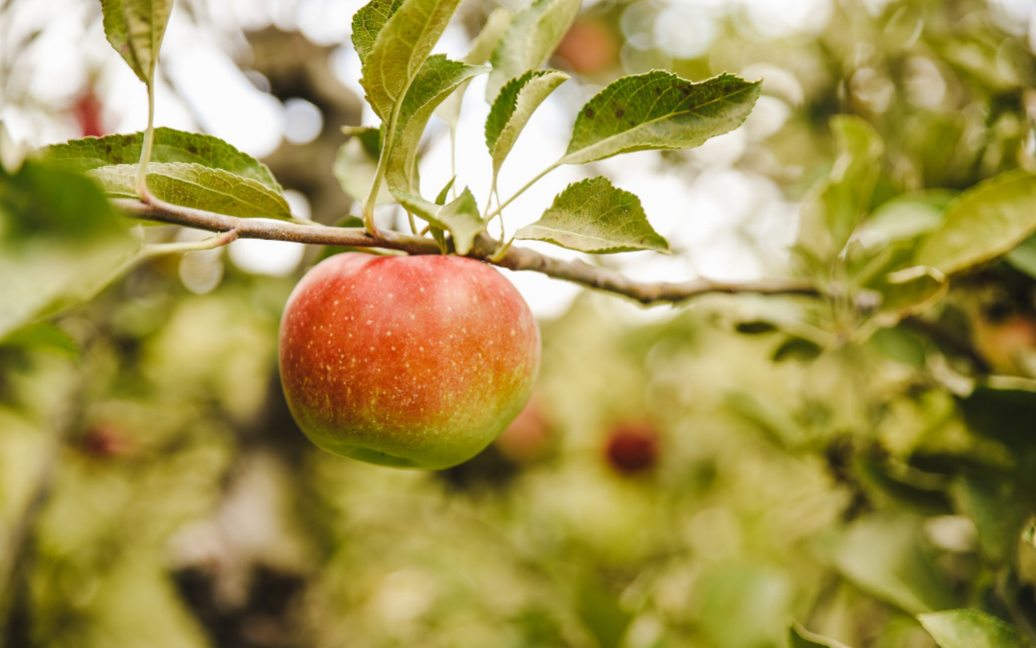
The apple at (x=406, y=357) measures 7.4 cm across.
